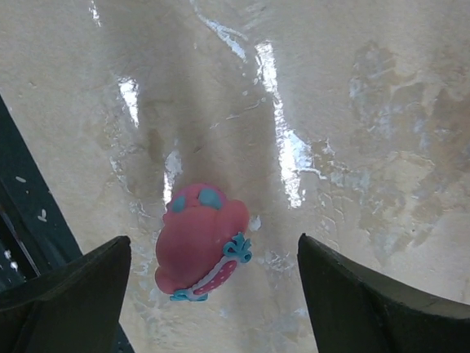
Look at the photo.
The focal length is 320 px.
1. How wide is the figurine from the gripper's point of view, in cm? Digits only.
4.3
